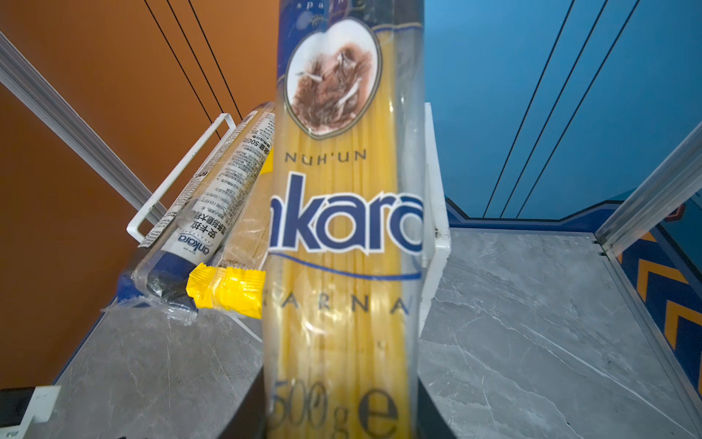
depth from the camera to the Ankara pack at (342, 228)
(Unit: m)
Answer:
0.063 meters
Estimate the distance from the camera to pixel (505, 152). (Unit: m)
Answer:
0.473 meters
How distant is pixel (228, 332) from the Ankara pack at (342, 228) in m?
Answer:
0.575 meters
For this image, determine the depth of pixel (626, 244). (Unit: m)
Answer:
0.518 meters
